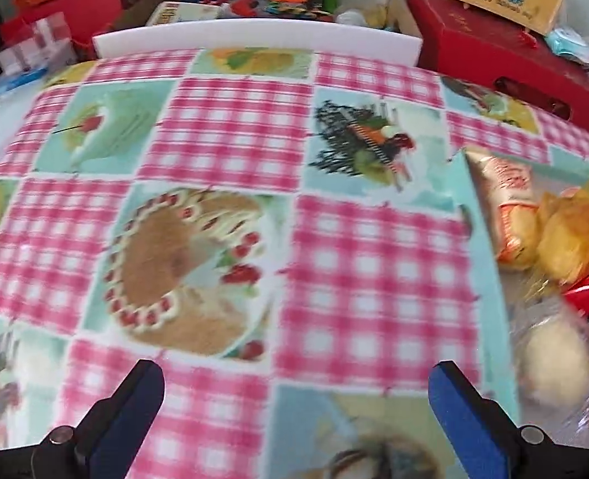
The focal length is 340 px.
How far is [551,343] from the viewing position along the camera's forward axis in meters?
0.132

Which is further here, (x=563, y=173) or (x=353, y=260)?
(x=563, y=173)

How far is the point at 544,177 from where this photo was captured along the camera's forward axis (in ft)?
0.784

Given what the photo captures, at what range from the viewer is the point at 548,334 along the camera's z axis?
13.6 centimetres

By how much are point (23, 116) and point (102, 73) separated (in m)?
0.110

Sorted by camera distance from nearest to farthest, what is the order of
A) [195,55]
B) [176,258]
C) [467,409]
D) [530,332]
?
[467,409] → [530,332] → [176,258] → [195,55]

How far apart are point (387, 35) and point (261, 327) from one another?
33.4 centimetres

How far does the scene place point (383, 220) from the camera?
0.226 m

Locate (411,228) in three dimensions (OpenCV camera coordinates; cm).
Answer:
(8.0, -0.9, 22.4)

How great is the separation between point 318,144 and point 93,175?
0.602 feet

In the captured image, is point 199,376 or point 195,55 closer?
point 199,376

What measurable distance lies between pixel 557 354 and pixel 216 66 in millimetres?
352

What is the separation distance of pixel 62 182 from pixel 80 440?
0.247m

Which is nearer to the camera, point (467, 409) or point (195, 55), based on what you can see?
point (467, 409)

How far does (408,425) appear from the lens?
0.506 feet

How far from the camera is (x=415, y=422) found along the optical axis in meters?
0.155

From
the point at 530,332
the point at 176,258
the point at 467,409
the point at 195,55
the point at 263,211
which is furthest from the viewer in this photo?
the point at 195,55

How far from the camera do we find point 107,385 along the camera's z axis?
0.519ft

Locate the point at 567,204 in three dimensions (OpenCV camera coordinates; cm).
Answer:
(15.8, -2.4, 15.0)

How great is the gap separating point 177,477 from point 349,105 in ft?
0.976

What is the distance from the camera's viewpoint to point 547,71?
34.3 centimetres

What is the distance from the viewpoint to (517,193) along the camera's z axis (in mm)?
191

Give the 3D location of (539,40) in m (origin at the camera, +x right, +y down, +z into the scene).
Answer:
(0.436, -0.374, 0.413)
